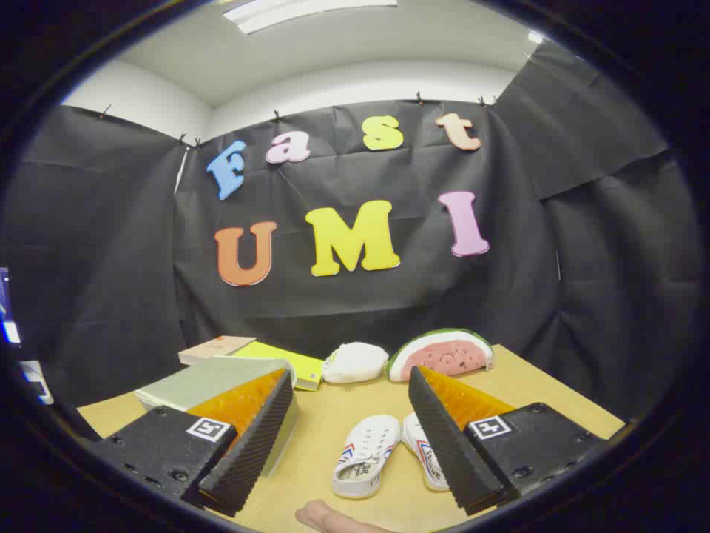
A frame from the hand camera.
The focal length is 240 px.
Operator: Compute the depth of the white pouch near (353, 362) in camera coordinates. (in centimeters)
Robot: Estimated at 58.3 cm.
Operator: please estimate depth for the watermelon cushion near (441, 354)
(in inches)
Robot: Roughly 21.3 in from the viewpoint.
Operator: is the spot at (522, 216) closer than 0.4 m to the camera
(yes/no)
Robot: no
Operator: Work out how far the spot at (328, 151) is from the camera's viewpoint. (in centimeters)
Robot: Depth: 96.0 cm.
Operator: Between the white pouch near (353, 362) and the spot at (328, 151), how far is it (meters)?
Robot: Roughly 0.974 m in a straight line.
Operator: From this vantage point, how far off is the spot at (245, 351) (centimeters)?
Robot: I'd say 60.6 cm.
